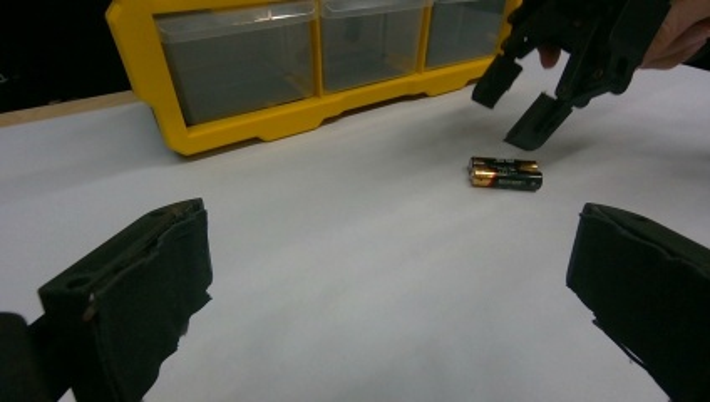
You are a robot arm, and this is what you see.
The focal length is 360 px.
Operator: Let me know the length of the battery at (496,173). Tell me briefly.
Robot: Probably 52 mm.
